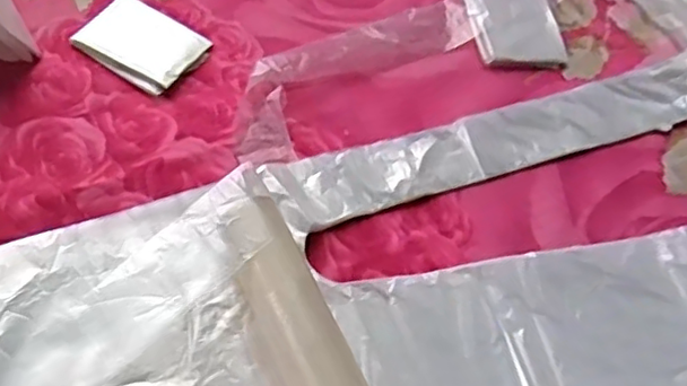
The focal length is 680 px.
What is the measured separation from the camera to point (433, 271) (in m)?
0.458

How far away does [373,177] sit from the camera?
48.5 centimetres

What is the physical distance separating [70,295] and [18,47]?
0.195 metres

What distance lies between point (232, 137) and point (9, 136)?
15.2 cm

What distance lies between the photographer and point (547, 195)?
52.0 cm

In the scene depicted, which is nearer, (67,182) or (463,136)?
(67,182)

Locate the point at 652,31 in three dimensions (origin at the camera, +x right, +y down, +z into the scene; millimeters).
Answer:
(230, -121, 636)

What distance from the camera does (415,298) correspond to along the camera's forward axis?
17.42 inches

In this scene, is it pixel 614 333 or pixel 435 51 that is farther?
pixel 435 51

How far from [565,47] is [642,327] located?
0.229m

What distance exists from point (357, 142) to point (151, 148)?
0.482ft

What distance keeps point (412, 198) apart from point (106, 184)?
205 millimetres

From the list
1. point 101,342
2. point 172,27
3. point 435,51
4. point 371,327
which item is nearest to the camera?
point 101,342

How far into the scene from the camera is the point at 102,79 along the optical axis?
484mm

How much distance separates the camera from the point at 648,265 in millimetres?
498

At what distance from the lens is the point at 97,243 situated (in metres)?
0.405

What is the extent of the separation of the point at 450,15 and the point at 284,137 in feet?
0.613

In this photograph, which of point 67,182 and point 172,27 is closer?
point 67,182

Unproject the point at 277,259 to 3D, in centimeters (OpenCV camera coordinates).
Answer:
(-4.0, 3.8, 39.7)

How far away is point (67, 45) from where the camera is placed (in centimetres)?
49.2

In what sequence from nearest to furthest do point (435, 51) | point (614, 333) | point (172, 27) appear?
1. point (614, 333)
2. point (172, 27)
3. point (435, 51)

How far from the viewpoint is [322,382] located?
365 mm

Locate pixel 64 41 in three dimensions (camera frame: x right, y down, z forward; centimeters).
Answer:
(-20.7, -11.4, 49.4)
